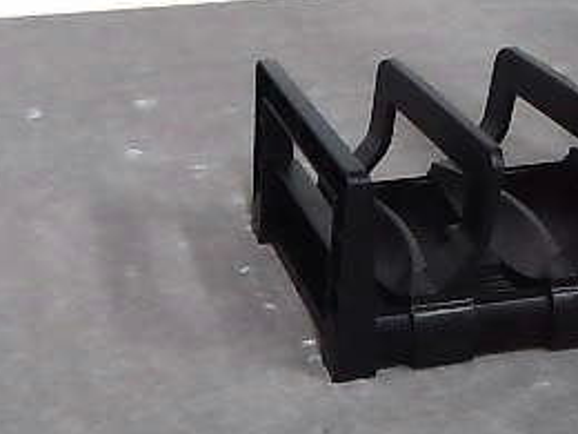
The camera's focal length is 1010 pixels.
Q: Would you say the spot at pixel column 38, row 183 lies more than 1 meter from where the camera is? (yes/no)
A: No
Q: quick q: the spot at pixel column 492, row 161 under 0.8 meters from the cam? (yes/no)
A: Yes
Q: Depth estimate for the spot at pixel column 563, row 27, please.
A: 0.720 meters
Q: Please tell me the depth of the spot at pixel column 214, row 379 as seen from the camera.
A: 0.351 meters
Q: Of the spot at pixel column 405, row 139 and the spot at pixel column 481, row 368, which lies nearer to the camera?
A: The spot at pixel column 481, row 368
